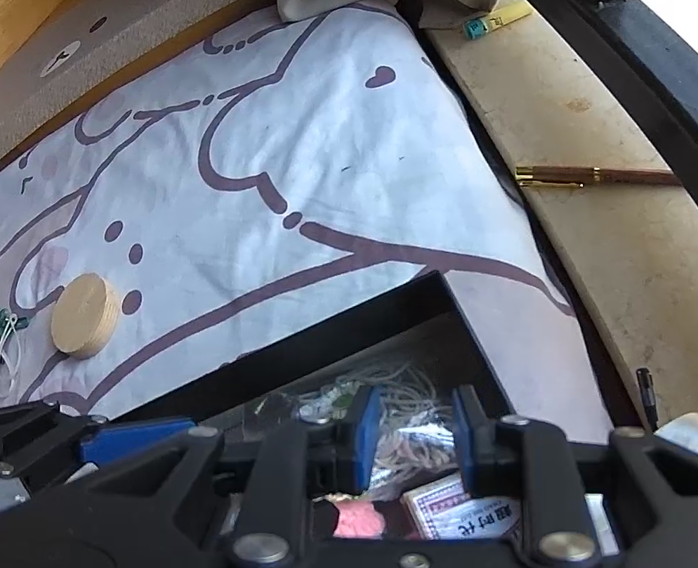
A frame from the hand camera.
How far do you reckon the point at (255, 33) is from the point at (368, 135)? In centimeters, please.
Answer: 21.7
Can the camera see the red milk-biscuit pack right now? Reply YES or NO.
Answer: NO
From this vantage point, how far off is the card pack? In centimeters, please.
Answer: 21.1
